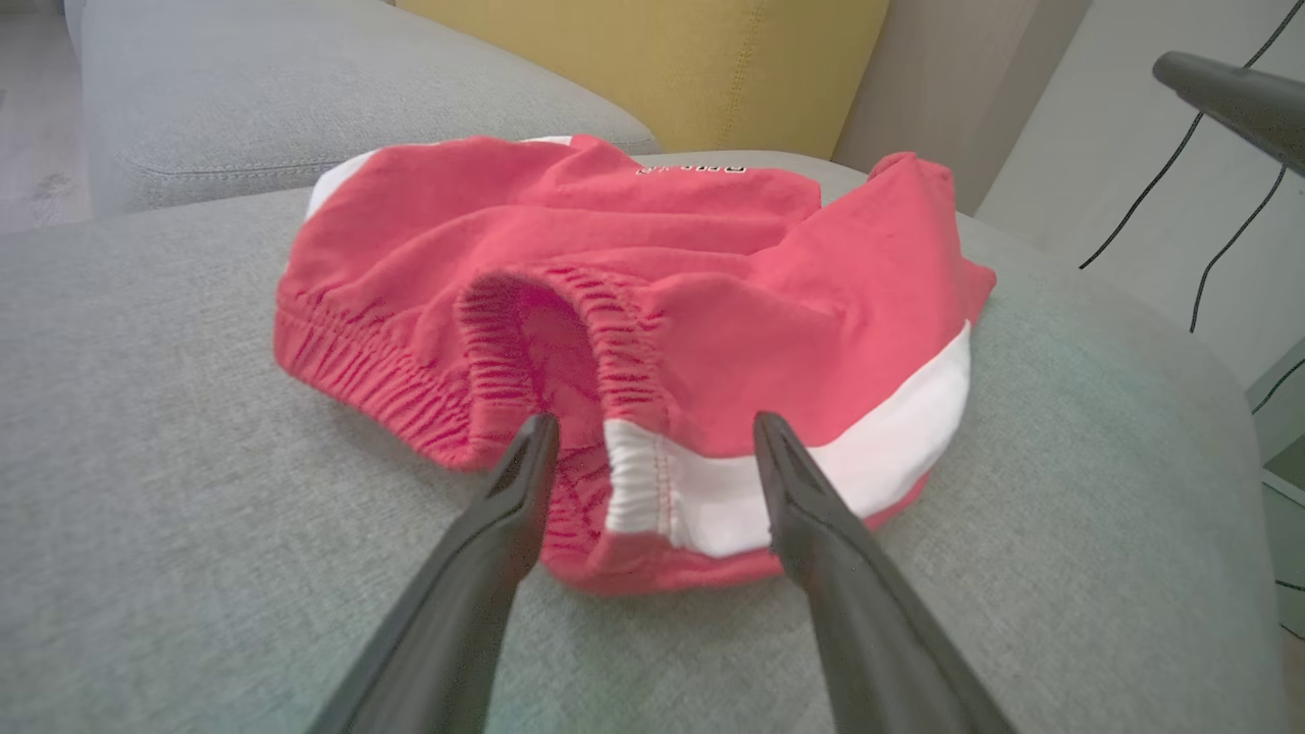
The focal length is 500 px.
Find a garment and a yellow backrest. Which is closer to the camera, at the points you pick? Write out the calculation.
Garment: at (532, 276), depth ≈ 10.7 cm
Yellow backrest: at (731, 72), depth ≈ 60.7 cm
Depths: 10.7 < 60.7
Closer: garment
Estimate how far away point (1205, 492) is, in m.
0.211
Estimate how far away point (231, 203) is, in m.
0.229
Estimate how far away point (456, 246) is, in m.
0.145
